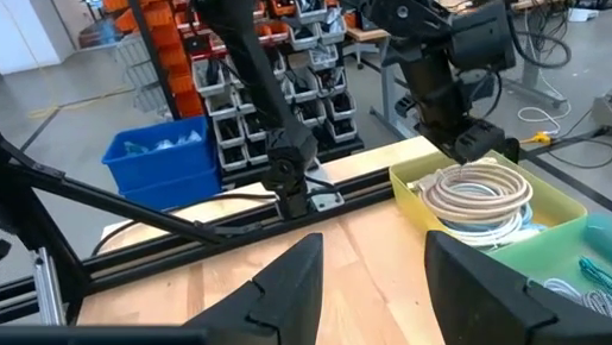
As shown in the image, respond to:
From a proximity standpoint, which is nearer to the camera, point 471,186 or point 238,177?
point 471,186

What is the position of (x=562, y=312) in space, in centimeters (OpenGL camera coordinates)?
(4.1, -2.2, -5.8)

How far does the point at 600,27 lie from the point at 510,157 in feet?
15.802

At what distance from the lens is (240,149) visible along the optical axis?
92.38 inches

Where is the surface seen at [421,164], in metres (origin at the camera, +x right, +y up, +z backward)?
(0.207, 0.014, -0.679)

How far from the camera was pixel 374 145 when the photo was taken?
2.632 metres

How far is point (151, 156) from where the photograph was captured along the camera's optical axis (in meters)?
2.183

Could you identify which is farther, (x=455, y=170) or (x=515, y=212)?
(x=455, y=170)

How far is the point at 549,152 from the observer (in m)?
2.233

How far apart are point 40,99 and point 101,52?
161.0cm

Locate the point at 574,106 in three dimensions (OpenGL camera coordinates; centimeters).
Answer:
(197.8, 48.7, -269.3)

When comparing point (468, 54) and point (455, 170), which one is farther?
point (455, 170)

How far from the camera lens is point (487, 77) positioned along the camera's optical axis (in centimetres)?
46.8

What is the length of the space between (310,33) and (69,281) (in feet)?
6.167

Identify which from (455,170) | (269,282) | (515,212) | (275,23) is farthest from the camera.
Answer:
(275,23)

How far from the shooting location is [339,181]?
76.4 cm

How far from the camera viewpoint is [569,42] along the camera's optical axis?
3.911 m

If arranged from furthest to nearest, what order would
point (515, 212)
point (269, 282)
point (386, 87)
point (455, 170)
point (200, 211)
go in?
point (386, 87) → point (200, 211) → point (455, 170) → point (515, 212) → point (269, 282)

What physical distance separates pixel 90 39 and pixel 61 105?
1.872m

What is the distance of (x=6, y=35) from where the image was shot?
525.1 cm

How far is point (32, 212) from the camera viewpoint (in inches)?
21.50

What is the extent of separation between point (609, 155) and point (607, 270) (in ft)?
7.088

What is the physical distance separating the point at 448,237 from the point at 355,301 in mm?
446
